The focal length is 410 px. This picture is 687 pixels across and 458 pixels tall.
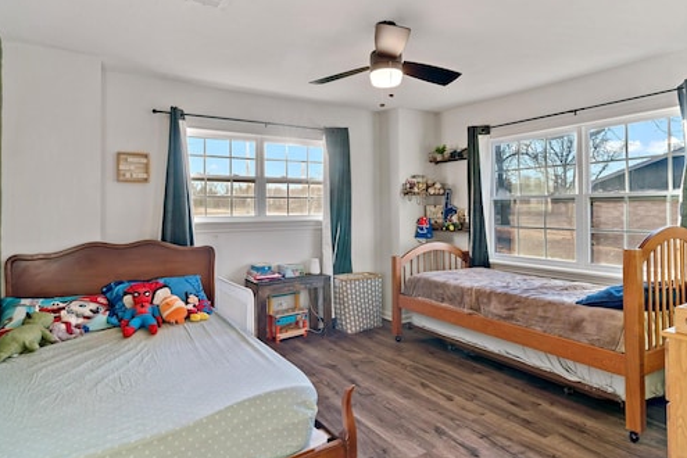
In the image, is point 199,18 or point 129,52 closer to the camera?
point 199,18

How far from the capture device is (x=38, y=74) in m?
2.78

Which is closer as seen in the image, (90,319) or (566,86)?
(90,319)

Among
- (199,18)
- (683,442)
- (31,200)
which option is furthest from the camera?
(31,200)

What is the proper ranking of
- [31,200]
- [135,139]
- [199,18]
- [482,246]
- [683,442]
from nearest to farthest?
[683,442] < [199,18] < [31,200] < [135,139] < [482,246]

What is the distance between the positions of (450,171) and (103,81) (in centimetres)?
361

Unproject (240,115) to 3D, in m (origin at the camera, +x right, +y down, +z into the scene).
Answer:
(-1.01, -1.10, 3.95)

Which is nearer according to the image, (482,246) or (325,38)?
(325,38)

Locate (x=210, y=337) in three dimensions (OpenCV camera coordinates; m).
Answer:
(-0.80, 0.64, 2.45)

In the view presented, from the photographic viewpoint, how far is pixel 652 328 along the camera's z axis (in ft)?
8.21

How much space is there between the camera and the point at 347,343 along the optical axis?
4.00 metres

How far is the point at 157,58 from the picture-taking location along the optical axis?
9.85 ft

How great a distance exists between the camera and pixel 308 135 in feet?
14.3

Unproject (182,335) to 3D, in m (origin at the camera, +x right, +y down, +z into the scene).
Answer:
(-0.99, 0.64, 2.51)

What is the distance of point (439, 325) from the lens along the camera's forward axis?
12.4 ft

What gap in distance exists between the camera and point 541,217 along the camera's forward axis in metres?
4.12

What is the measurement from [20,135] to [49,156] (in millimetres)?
214

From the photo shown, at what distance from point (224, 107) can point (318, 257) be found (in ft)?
6.03

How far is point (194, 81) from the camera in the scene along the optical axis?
11.7 feet

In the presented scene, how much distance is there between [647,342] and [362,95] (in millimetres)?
2999

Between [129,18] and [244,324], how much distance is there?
2.14 m

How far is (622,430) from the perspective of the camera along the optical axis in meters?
2.48

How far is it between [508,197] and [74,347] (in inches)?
156
